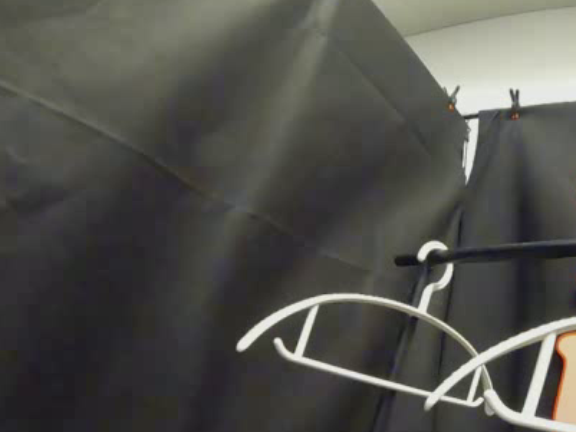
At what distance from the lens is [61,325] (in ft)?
1.641

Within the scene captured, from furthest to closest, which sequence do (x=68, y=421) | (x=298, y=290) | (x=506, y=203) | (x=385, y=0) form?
(x=385, y=0) > (x=506, y=203) > (x=298, y=290) > (x=68, y=421)

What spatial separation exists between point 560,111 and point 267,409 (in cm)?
106.2

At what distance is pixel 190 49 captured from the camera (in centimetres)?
64.1

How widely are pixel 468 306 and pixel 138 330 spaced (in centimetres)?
72.6

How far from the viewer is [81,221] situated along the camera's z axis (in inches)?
20.95

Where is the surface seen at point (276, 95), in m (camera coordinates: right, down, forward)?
(-0.029, -0.228, 0.750)

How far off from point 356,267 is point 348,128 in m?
0.302

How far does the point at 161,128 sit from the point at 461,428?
91.3 centimetres

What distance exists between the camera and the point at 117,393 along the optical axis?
533 mm

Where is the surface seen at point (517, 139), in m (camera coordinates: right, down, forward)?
(0.585, -0.245, 1.085)

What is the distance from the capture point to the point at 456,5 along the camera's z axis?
2199mm

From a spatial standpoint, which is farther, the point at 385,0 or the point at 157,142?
the point at 385,0

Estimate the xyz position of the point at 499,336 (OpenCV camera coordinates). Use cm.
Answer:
(44.9, 29.5, 87.9)

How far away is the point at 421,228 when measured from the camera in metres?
0.993

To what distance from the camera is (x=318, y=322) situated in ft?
2.535

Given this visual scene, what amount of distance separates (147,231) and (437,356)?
2.369 ft

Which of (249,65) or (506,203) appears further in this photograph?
(506,203)

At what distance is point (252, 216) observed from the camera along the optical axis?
70.7 centimetres

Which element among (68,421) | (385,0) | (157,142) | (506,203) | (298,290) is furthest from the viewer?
(385,0)

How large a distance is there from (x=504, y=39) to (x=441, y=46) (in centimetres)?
37.2

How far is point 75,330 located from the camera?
0.511 meters

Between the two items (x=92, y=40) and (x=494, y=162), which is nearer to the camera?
(x=92, y=40)
